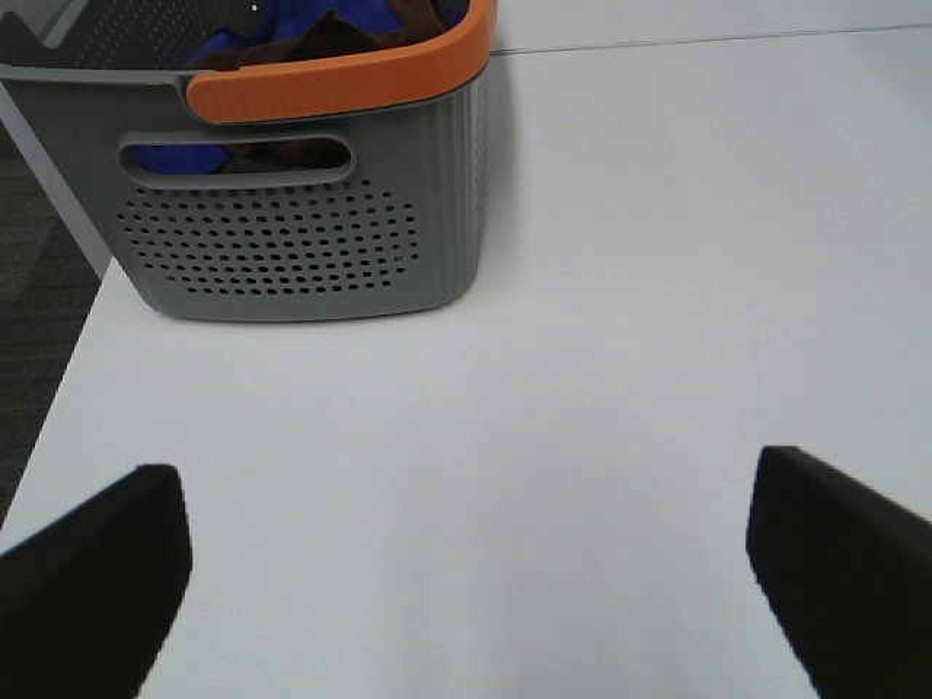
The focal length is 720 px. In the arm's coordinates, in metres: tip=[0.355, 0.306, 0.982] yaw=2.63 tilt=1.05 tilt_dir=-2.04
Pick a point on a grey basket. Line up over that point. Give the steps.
Grey basket: at (293, 254)
Going straight down, the gripper lands: below the picture
Offset right in the picture ≈ -0.111 m
Offset up in the picture ≈ 0.249 m
Picture right, in the arm's axes = (cos(yaw), sin(yaw)) = (cos(2.63), sin(2.63)) = (-0.872, 0.490)
Picture up, in the arm's axes = (-sin(yaw), cos(yaw)) = (-0.490, -0.872)
Move = offset right × picture right + offset up × picture up = -0.111 × (-0.872, 0.490) + 0.249 × (-0.490, -0.872) = (-0.025, -0.272) m
Target = tip + move = (0.355, 0.306) + (-0.025, -0.272) = (0.330, 0.034) m
Length of the move = √((-0.025)² + (-0.272)²) = 0.273 m
Already lined up (within 0.02 m)? 0.273 ≥ 0.02, so no
